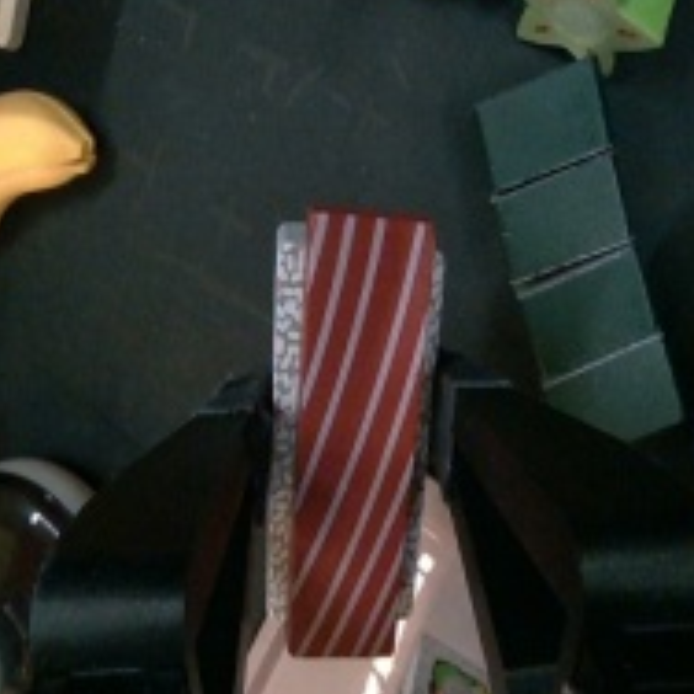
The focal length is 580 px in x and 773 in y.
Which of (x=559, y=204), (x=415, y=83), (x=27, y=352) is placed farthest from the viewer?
(x=27, y=352)

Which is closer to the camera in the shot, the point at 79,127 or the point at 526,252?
the point at 526,252

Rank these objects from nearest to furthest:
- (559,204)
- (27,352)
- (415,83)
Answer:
(559,204), (415,83), (27,352)

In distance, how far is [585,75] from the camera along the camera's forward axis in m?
0.170

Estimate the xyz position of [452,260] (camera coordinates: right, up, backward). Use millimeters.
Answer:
(40, 25, -225)

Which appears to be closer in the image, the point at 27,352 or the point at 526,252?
the point at 526,252

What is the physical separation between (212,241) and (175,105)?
47 millimetres

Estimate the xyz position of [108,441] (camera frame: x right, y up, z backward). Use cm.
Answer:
(-11.5, -3.4, -27.7)

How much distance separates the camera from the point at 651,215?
200 millimetres

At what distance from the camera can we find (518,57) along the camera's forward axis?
207 mm

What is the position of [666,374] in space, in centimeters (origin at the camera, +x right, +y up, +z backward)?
(9.2, -0.6, -17.1)

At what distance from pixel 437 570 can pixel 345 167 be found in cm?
12.4

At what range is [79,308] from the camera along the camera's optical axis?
10.65 inches

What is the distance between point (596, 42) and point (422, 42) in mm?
63

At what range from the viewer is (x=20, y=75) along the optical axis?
260 mm

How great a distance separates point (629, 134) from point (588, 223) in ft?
0.152

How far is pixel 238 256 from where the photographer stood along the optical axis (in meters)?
0.246

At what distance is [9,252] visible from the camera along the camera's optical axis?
27.7 centimetres

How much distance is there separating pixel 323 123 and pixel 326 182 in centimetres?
1.8

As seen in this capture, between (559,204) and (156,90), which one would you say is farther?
(156,90)

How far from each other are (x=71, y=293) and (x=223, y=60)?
0.112m

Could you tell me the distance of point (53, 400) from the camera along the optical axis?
28.2cm

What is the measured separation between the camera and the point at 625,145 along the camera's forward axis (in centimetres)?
19.9
